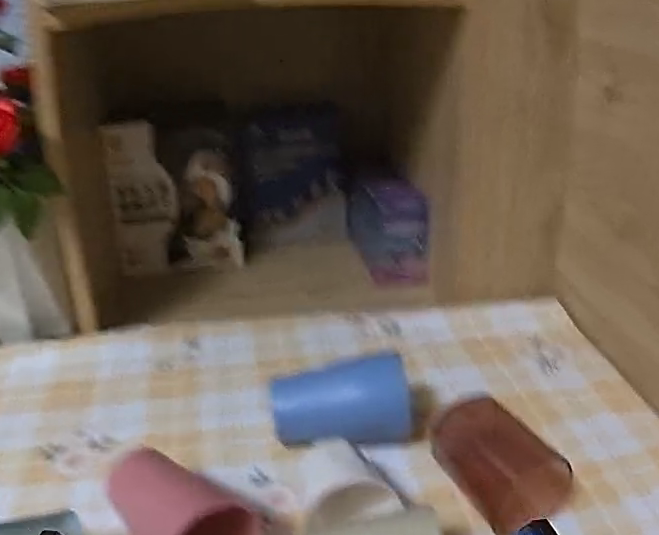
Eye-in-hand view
Query: Is the surface at column 140, row 97 less than 38 cm from the camera? (yes/no)
Result: no
Query: quick check: the surface at column 411, row 473 or the surface at column 468, row 90 closer to cam?
Result: surface at column 411, row 473
Query: From where this photo was taken, how far away is the surface at column 308, row 88, in cm?
Result: 94.1
Query: Is it the case that the surface at column 33, row 379 lies farther from the camera than the surface at column 102, row 471? (yes/no)
Result: yes
Query: distance the surface at column 468, row 90 and the surface at column 411, row 473
Answer in cm.
Result: 39.6
Query: i need the depth for the surface at column 62, row 352
Answer in cm.
Result: 62.9
Query: how far is the surface at column 62, row 352 from the surface at column 33, row 379 in real life
Answer in cm.
Result: 5.5
Query: what is distance between the surface at column 308, row 88 and the surface at column 140, row 97
Answer in cm.
Result: 25.8
